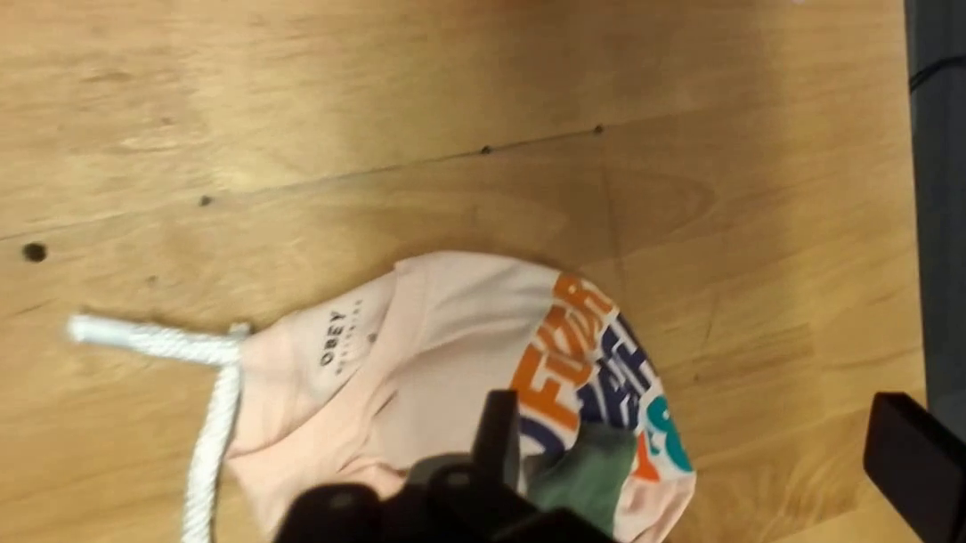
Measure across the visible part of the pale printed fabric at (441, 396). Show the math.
True span ≈ 23.5 cm
Edge pixels: (244, 384), (668, 410)
Span in the image = √((668 - 244)² + (410 - 384)²) = 425 px
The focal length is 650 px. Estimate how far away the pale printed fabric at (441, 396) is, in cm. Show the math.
Depth = focal length × true span / span in the image = 650 × 23.5 / 425 = 35.9 cm
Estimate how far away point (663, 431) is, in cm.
39.3
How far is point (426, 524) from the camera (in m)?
0.111
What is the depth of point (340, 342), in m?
0.339
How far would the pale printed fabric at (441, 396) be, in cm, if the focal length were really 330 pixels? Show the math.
Depth = focal length × true span / span in the image = 330 × 23.5 / 425 = 18.2 cm
